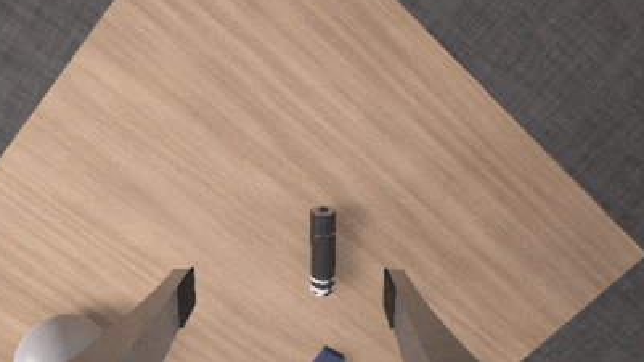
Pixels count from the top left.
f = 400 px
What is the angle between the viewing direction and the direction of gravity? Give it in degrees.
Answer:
20°
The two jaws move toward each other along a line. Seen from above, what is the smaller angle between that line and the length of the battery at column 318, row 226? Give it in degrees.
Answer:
89°
